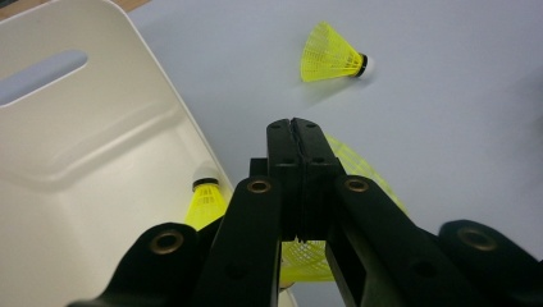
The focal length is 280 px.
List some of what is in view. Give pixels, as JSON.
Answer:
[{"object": "yellow mesh", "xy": [359, 168]}]

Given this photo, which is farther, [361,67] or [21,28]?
[361,67]

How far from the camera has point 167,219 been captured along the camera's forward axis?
0.29 m

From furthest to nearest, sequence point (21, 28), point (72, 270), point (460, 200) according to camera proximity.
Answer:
point (460, 200) > point (72, 270) > point (21, 28)

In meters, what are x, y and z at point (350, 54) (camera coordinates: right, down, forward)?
(0.085, -0.107, 0.298)

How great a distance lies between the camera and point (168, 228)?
65 mm

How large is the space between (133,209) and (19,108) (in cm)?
13.1

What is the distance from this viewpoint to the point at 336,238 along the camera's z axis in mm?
83

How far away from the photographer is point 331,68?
11.69 inches

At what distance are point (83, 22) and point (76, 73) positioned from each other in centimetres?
5.5

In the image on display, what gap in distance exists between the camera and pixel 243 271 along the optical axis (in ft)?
0.17

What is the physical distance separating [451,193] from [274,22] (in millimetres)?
291

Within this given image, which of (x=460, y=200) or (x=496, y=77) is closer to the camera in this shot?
(x=460, y=200)

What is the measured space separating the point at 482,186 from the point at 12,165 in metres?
0.49

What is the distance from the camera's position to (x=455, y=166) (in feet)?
1.06

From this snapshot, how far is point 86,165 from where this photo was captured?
11.58 inches

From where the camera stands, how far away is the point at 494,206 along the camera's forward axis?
12.50 inches

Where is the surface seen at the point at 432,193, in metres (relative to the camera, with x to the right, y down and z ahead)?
(0.184, 0.046, 0.317)
